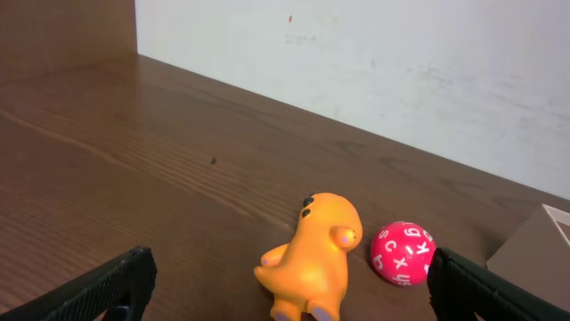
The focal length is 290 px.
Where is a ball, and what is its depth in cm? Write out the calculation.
Position in the image: (403, 250)
Edges: (392, 282), (410, 223)
Apparent size = sqrt((410 - 392)^2 + (282 - 223)^2) = 62 px
True size ≈ 6.2 cm
Depth = focal length * true size / apparent size = 290 * 6.2 / 62 = 29.0 cm
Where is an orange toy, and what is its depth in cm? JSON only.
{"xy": [304, 271], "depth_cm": 22.1}
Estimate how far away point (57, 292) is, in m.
0.063
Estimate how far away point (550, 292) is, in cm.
26.2
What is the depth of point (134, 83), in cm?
55.8
